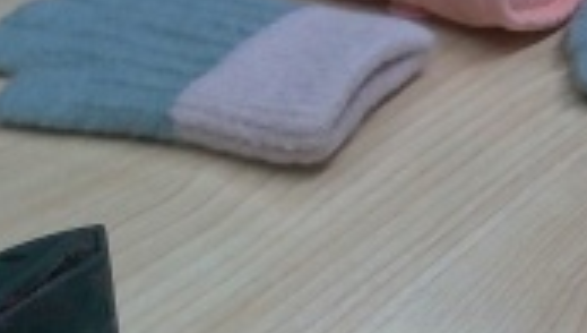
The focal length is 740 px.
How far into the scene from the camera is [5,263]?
3.29 inches

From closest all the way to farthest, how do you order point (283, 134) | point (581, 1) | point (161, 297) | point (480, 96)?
1. point (161, 297)
2. point (283, 134)
3. point (480, 96)
4. point (581, 1)

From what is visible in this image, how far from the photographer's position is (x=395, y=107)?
0.803 feet

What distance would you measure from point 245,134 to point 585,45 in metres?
0.124

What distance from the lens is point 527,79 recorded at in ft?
0.822

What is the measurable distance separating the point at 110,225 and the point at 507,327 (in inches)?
4.31

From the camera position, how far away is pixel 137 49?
0.884 feet

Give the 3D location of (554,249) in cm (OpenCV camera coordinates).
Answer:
(6.7, 2.1, 18.1)

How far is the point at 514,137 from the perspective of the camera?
0.223 meters

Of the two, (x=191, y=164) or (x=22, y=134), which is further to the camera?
(x=22, y=134)

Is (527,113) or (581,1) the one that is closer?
(527,113)

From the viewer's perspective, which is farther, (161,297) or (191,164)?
(191,164)

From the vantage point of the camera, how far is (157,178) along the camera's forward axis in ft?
0.733

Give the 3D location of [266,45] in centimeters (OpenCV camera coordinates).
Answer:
(-0.8, -3.9, 25.1)

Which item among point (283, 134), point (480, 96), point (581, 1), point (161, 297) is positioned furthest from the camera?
point (581, 1)

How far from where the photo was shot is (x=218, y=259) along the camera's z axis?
0.192 m

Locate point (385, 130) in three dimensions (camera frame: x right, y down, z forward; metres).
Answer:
(0.030, -0.011, 0.234)

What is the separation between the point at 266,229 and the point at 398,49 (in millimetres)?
82

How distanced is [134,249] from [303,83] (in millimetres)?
71

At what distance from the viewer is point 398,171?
8.46 inches

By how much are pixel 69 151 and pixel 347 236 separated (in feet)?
0.317

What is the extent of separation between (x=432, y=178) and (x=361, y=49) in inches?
2.07

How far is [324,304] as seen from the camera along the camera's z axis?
17.5 cm
